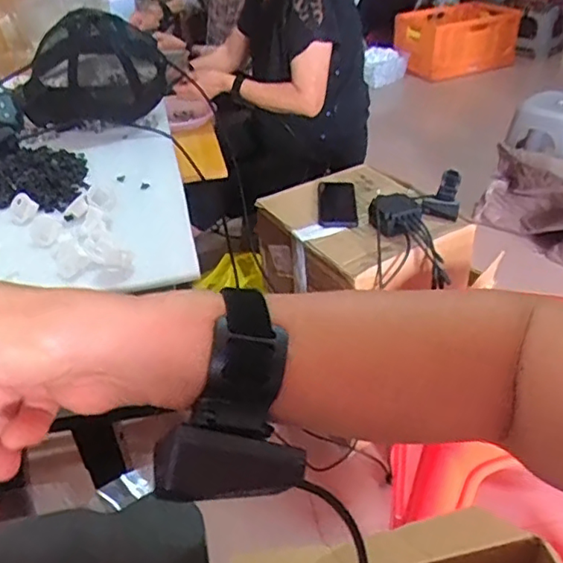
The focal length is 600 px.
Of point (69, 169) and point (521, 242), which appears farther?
point (521, 242)

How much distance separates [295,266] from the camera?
119.6cm

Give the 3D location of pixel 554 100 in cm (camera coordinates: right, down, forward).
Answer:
(117.7, -77.9, 259.7)

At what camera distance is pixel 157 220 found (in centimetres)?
64.1

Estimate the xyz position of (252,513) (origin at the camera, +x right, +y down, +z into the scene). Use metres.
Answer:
(-0.057, 0.460, 1.177)

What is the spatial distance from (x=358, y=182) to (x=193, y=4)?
1221 millimetres

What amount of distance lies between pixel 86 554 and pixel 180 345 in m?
0.210

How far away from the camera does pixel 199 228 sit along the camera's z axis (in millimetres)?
1533

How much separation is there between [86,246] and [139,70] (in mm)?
377

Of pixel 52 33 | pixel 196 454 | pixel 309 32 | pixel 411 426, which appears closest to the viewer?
pixel 196 454

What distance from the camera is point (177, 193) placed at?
693 mm

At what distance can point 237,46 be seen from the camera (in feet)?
5.376

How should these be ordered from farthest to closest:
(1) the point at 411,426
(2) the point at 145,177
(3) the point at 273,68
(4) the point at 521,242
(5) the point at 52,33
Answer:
(4) the point at 521,242
(3) the point at 273,68
(5) the point at 52,33
(2) the point at 145,177
(1) the point at 411,426

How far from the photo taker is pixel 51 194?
684 millimetres

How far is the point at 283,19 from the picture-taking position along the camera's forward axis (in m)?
1.355

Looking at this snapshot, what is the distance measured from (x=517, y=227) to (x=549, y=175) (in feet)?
0.661

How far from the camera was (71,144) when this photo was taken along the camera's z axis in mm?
799

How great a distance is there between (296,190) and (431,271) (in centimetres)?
32.9

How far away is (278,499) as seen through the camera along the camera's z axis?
1.189 meters

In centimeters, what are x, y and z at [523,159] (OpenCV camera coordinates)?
(84.7, -42.5, 210.0)

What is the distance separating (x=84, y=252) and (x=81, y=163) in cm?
23.1

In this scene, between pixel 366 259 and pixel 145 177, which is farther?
pixel 366 259
